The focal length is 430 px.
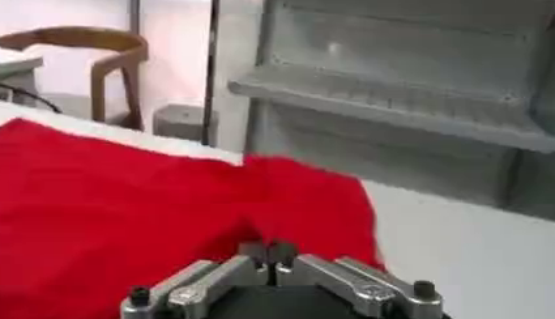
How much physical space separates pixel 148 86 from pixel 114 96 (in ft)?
0.542

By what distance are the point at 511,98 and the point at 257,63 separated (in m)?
0.849

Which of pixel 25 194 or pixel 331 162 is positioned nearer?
pixel 25 194

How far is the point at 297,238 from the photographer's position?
405 mm

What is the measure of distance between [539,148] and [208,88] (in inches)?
34.92

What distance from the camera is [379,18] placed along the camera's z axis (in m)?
1.459

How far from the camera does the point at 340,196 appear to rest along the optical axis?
49.9 cm

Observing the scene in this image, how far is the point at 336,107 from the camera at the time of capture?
121.9cm

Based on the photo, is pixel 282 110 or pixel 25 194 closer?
pixel 25 194

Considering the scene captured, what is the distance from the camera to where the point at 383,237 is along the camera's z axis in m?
0.431

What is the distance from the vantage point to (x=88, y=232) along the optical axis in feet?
1.192

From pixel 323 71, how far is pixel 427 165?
49.5cm

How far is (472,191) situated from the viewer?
1527 millimetres

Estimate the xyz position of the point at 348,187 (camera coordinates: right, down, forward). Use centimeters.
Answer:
(8.4, 3.4, 52.5)

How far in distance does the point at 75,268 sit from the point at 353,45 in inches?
53.17

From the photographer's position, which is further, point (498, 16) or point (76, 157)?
point (498, 16)

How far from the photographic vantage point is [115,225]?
381mm

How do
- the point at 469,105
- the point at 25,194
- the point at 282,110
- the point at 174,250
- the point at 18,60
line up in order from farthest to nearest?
the point at 282,110 → the point at 469,105 → the point at 18,60 → the point at 25,194 → the point at 174,250

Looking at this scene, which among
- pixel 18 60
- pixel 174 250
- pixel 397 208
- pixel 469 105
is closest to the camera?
pixel 174 250

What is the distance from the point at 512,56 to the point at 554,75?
0.157 m

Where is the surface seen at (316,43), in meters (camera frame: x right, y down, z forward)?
(0.138, -0.410, 1.544)

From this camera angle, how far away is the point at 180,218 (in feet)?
1.342

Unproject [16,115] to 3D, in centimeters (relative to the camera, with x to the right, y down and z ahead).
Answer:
(-39.1, -6.5, 62.5)
